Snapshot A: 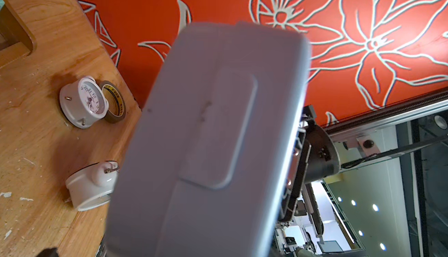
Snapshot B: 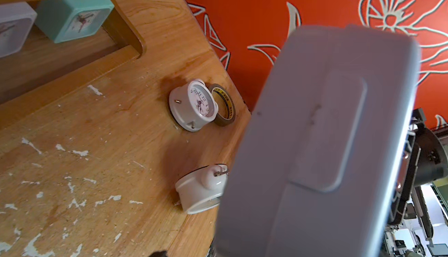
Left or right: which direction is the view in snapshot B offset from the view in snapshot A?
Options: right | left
left
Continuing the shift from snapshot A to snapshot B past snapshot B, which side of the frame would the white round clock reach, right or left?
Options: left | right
right
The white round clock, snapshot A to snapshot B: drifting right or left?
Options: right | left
right
